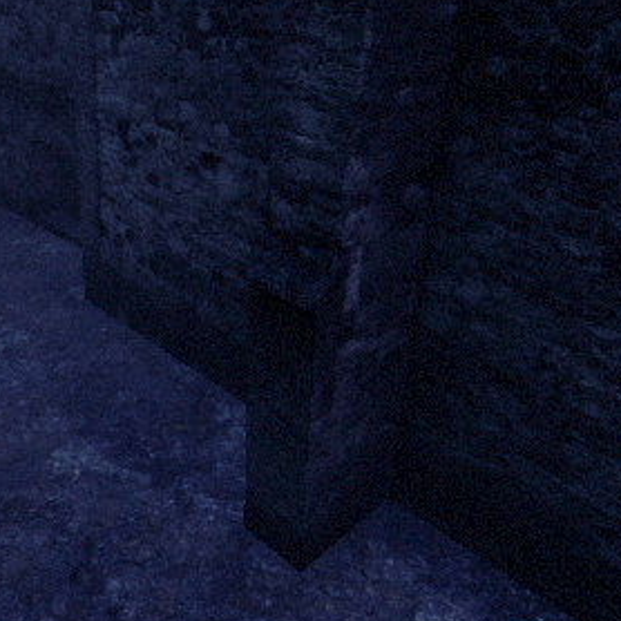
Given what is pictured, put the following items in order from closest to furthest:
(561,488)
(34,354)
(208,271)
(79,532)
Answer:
(561,488) → (79,532) → (208,271) → (34,354)

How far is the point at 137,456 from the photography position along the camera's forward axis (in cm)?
659

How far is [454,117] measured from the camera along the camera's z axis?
4773 mm

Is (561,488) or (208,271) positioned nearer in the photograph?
(561,488)

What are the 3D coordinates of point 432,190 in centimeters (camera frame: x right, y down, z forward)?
(85, -88, 509)

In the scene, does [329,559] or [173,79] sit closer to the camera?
[329,559]

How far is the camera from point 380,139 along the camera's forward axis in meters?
4.39

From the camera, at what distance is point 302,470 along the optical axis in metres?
5.24

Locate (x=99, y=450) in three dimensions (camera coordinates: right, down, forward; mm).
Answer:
(-1934, 1222, 6623)

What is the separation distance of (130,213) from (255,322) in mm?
3351

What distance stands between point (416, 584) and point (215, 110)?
13.7 feet

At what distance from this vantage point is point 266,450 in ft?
17.9

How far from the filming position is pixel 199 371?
778cm

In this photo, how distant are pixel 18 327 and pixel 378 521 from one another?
4732mm

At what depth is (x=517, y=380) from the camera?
5193 mm

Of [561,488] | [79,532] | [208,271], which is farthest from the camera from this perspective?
[208,271]

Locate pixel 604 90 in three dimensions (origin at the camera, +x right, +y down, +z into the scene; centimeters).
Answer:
(168, -129, 410)

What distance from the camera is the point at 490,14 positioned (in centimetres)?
436

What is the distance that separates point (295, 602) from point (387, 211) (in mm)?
2863

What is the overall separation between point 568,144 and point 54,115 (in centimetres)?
751

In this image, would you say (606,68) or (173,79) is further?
(173,79)

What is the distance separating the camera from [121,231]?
7.95 m

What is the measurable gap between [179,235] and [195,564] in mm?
3129
